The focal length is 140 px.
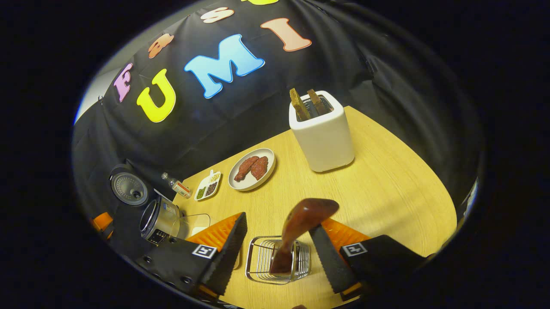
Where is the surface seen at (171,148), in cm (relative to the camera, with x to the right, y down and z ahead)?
(-67.2, -6.4, 69.6)

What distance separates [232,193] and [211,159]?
423 millimetres

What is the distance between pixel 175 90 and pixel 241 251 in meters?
0.869

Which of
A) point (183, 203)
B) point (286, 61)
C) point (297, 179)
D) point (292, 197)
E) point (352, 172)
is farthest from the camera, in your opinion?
point (183, 203)

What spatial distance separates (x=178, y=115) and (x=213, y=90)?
265mm

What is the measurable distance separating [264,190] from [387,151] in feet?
1.252

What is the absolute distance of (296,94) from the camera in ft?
0.962

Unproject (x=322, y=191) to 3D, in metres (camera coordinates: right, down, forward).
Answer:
(0.111, 0.094, 0.315)

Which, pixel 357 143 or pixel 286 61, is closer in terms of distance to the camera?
pixel 357 143

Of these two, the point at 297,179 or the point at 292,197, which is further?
the point at 297,179

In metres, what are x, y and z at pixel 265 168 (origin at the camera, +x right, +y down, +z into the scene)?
(-0.038, 0.043, 0.479)

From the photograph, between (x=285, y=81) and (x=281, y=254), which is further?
(x=285, y=81)

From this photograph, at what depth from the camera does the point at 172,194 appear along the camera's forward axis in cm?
77.3

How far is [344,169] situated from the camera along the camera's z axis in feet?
1.072

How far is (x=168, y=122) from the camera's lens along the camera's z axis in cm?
60.7

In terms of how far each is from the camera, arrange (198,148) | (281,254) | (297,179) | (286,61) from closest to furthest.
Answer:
(281,254), (297,179), (286,61), (198,148)

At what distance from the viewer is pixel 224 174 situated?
2.020 feet

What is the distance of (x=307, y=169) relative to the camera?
0.399m

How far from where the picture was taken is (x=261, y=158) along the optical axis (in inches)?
20.79

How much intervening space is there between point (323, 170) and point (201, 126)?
673mm

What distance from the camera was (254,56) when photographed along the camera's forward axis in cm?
49.5

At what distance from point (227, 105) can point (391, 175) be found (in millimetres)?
738

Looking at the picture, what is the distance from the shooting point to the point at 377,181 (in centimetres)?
24.6
